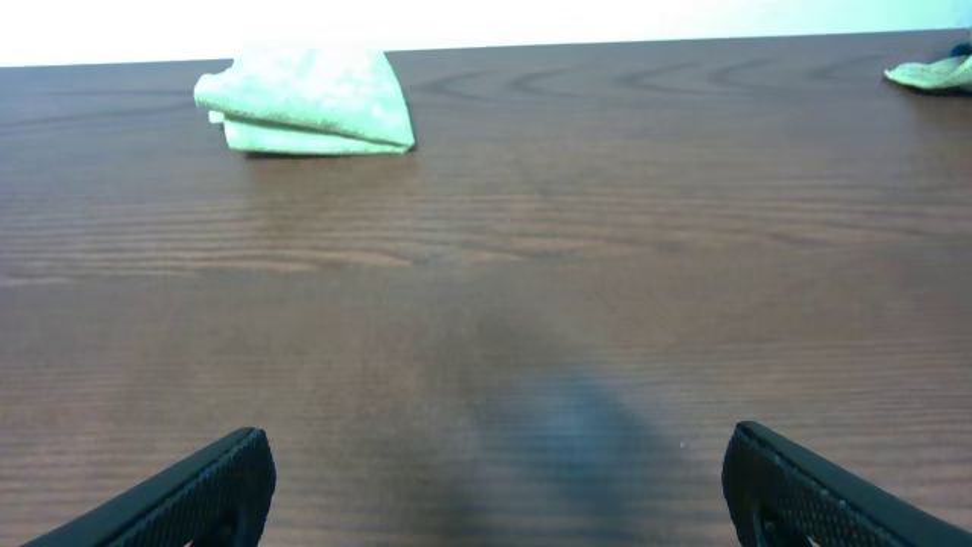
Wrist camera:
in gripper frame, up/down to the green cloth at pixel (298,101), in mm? 26mm up
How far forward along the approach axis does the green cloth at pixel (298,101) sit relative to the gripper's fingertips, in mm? 324mm
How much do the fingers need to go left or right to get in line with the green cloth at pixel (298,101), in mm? 146mm left
